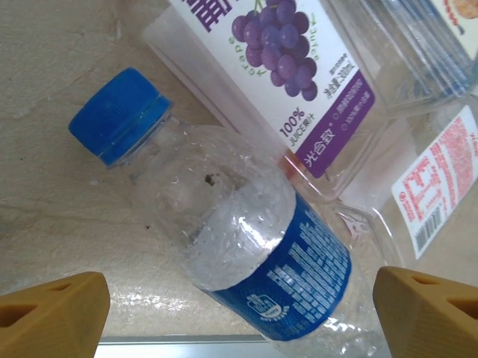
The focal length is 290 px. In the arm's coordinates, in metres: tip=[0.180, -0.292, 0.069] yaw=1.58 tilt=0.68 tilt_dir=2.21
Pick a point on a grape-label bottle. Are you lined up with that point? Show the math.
Grape-label bottle: at (299, 96)
Going straight down, the gripper lands at: (231, 278)
Offset right in the image ≈ 0.037 m
Offset up in the image ≈ 0.065 m
Image right, in the arm's axes = (cos(yaw), sin(yaw)) = (cos(1.58), sin(1.58)) = (-0.009, 1.000)
Image up, in the arm's axes = (-sin(yaw), cos(yaw)) = (-1.000, -0.009)
Move = offset right · image right + offset up · image up = 0.037 · (-0.009, 1.000) + 0.065 · (-1.000, -0.009) = (-0.065, 0.036) m
New position = tip + move = (0.180, -0.292) + (-0.065, 0.036) = (0.115, -0.256) m
Length of the move = √((-0.065)² + 0.036²) = 0.074 m
Lined up (within 0.02 m)? 0.074 ≥ 0.02, so no
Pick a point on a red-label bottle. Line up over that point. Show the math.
Red-label bottle: at (440, 179)
Going straight down, the gripper lands at: (231, 278)
Offset right in the image ≈ 0.141 m
Offset up in the image ≈ 0.028 m
Image right, in the arm's axes = (cos(yaw), sin(yaw)) = (cos(1.58), sin(1.58)) = (-0.009, 1.000)
Image up, in the arm's axes = (-sin(yaw), cos(yaw)) = (-1.000, -0.009)
Move = offset right · image right + offset up · image up = 0.141 · (-0.009, 1.000) + 0.028 · (-1.000, -0.009) = (-0.029, 0.141) m
New position = tip + move = (0.180, -0.292) + (-0.029, 0.141) = (0.151, -0.151) m
Length of the move = √((-0.029)² + 0.141²) = 0.144 m
Lined up already (within 0.02 m)? 0.144 ≥ 0.02, so no
